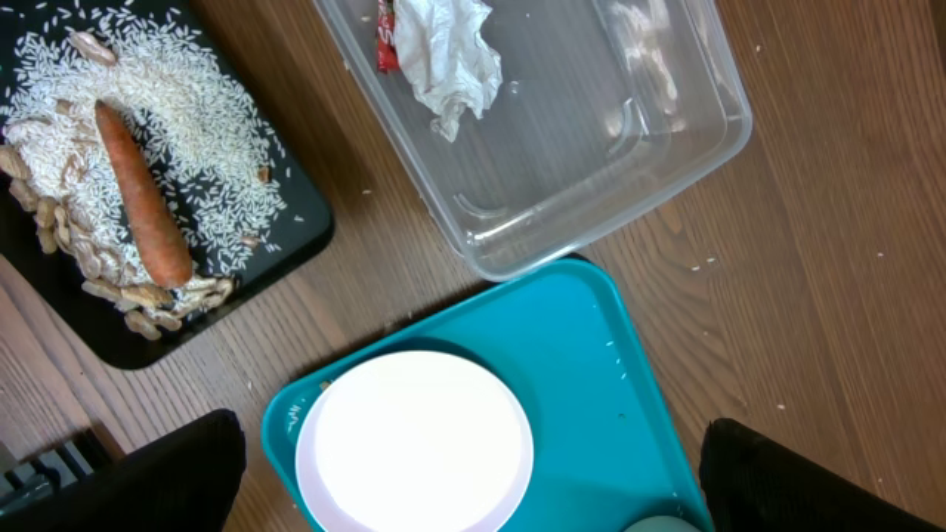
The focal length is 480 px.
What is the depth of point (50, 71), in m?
0.311
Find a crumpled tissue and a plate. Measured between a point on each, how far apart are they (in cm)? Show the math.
Crumpled tissue: pixel (445, 52), depth ≈ 29.7 cm
Plate: pixel (416, 445), depth ≈ 39.1 cm
Offset in the image plane ≈ 28.0 cm
Depth offset = 39.1 - 29.7 = 9.4 cm
Total distance = √(offset in the image plane² + depth offset²) = √(28.0² + 9.4²) = 29.5 cm
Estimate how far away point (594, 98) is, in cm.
36.2
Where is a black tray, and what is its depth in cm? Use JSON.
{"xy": [283, 222], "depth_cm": 34.8}
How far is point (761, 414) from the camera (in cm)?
43.7
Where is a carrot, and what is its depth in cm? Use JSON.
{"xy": [142, 194], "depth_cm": 31.6}
